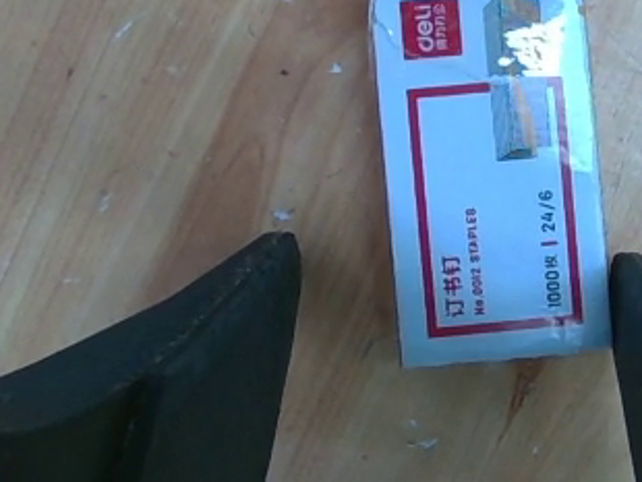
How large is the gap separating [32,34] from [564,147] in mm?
102

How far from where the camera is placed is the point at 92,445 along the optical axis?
0.251ft

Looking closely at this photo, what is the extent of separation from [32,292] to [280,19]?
0.069m

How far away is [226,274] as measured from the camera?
0.129 metres

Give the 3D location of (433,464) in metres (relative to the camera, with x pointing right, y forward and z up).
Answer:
(0.022, 0.156, -0.042)

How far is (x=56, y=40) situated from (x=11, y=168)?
26 millimetres

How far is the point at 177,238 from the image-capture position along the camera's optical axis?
159 mm

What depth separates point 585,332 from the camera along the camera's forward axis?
13.6cm

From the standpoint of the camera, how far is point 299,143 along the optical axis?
0.155 meters

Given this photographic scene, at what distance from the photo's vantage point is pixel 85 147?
0.160 meters

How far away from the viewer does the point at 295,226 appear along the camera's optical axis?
156mm

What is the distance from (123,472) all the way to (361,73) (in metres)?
0.091

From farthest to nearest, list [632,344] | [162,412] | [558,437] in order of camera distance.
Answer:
[558,437] > [632,344] > [162,412]

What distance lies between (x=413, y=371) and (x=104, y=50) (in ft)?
0.275

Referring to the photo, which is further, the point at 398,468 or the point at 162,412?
the point at 398,468

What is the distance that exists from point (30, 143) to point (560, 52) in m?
0.100

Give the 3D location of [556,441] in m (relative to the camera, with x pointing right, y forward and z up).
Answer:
(0.045, 0.153, -0.038)

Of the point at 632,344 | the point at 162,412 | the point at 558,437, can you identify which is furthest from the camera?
the point at 558,437

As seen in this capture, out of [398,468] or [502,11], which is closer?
[502,11]

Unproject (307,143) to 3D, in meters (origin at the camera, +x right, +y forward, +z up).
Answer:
(-0.002, 0.154, 0.018)

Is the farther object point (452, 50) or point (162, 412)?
point (452, 50)

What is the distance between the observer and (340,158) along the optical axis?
15.4cm

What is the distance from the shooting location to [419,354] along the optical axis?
141 millimetres
